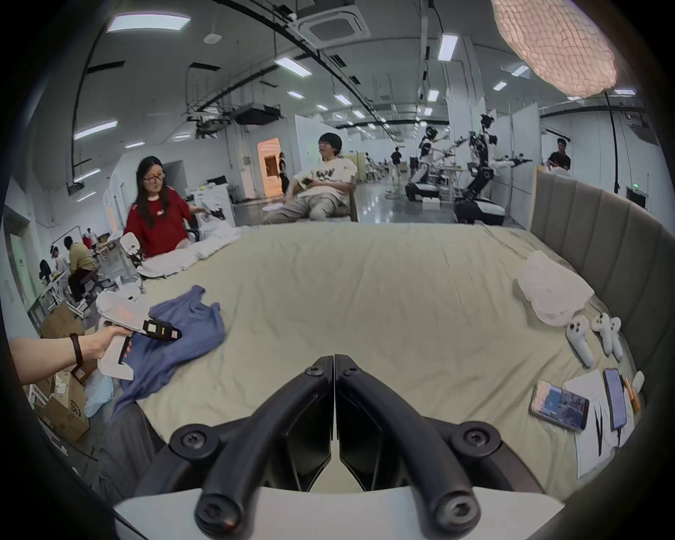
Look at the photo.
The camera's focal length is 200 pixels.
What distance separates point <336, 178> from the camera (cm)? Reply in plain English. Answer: From where the picture was taken, point <336, 178> is about 163.0 cm away.
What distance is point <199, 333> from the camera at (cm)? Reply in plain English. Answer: The distance from the camera to point <199, 333> is 41.3 cm.
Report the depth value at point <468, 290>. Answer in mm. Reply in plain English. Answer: Relative to the camera, point <468, 290> sits at a depth of 457 mm.
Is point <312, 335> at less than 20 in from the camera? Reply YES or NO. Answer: YES.
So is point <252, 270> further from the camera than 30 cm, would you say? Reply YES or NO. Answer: YES.
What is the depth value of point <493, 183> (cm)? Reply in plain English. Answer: Point <493, 183> sits 291.5 cm from the camera.
